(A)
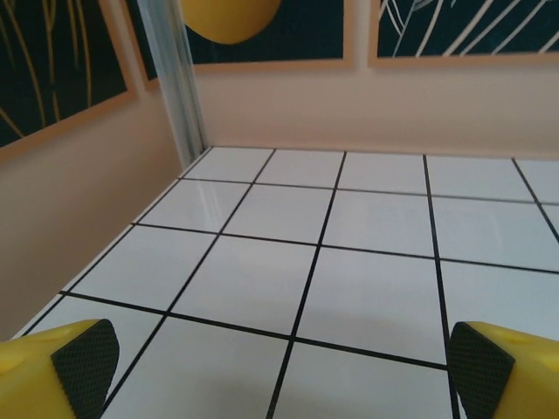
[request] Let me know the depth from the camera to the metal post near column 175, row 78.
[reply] 47.6 centimetres
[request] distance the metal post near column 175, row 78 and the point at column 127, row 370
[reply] 38.4 centimetres
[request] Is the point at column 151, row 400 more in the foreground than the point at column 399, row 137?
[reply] yes
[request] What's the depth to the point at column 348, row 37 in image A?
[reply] 42.3 centimetres
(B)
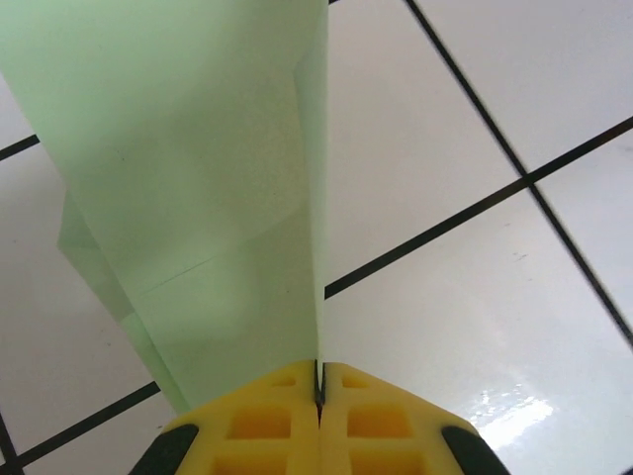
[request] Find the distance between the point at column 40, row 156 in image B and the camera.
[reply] 14.2 centimetres
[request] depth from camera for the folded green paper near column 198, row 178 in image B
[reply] 13.8 centimetres
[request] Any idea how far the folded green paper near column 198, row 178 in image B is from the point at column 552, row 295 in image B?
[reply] 13.1 centimetres
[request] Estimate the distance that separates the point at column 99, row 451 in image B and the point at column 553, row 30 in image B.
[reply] 22.5 centimetres
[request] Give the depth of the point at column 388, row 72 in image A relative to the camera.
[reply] 43.2 centimetres
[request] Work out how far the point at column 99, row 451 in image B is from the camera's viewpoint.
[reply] 12.5 centimetres
